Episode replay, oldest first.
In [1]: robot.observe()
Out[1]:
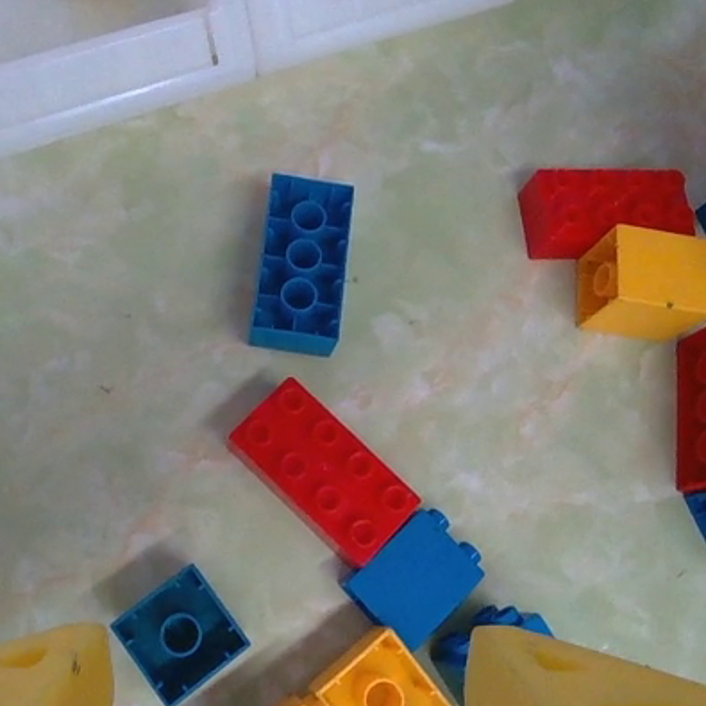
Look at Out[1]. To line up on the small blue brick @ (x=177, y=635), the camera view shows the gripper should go down.
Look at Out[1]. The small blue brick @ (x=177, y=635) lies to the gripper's left.
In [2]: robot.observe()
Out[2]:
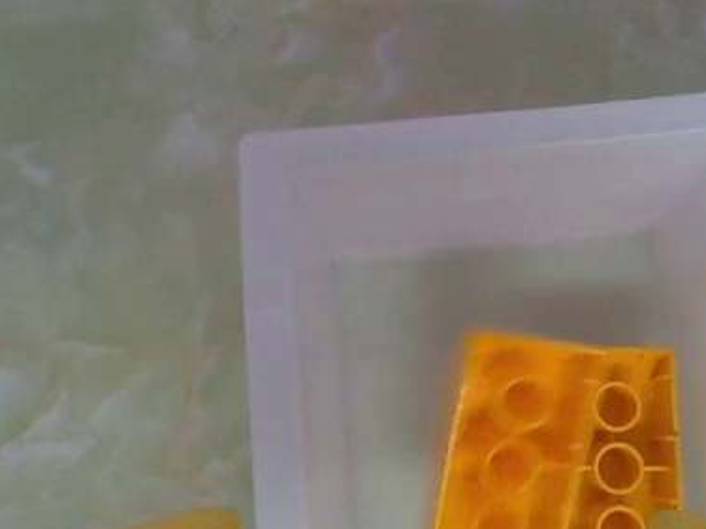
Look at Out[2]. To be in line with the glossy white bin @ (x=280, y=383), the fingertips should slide 3.2 centimeters to the left.
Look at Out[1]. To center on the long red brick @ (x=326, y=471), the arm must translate right.
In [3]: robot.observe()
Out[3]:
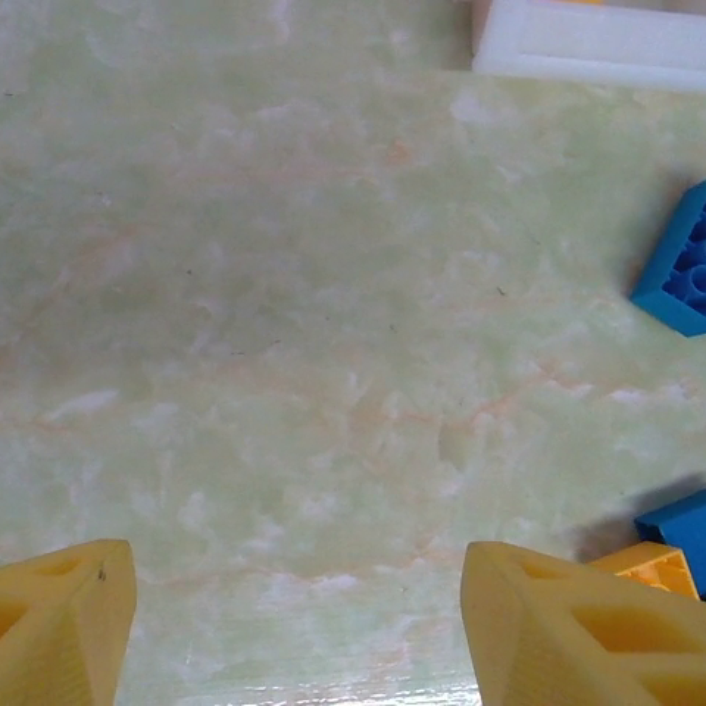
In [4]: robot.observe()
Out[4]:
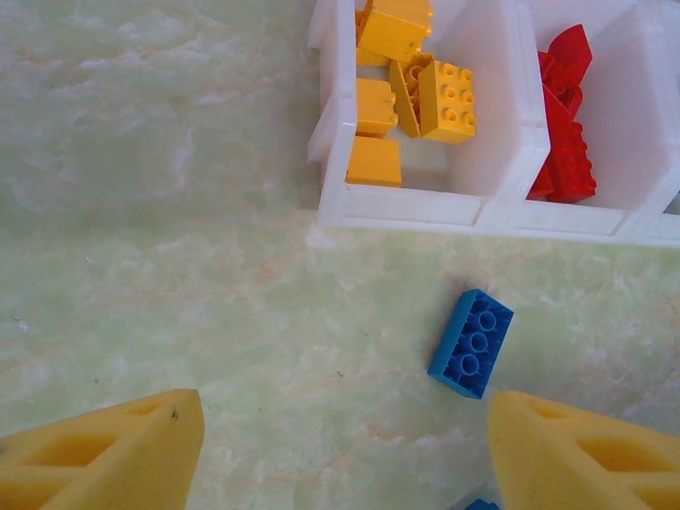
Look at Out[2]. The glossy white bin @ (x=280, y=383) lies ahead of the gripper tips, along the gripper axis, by 4.8 centimeters.
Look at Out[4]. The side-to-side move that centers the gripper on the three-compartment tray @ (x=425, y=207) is 4.9 centimeters to the right.
